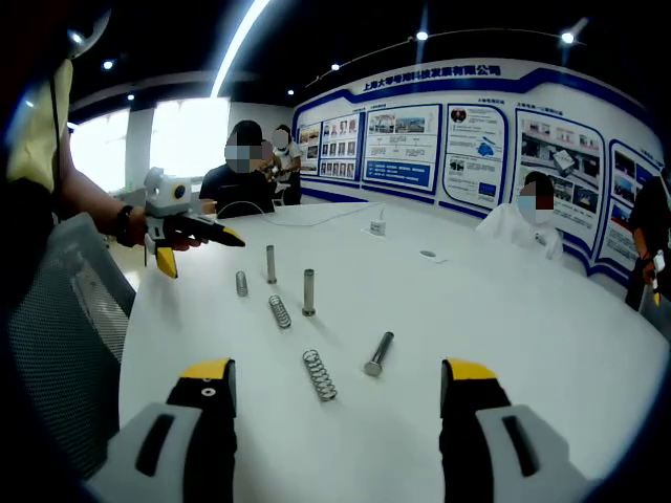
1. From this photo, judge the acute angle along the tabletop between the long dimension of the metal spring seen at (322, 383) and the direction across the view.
roughly 69°
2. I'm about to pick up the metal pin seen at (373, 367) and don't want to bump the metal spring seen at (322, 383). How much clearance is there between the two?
roughly 1.3 inches
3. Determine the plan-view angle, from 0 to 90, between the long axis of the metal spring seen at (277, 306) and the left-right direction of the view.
roughly 59°
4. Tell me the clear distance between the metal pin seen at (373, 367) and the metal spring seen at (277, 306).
roughly 3.9 inches
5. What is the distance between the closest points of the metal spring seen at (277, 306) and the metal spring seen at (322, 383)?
roughly 1.7 inches
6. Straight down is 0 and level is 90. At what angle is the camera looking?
roughly 69°
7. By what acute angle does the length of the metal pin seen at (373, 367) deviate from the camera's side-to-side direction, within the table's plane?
roughly 58°
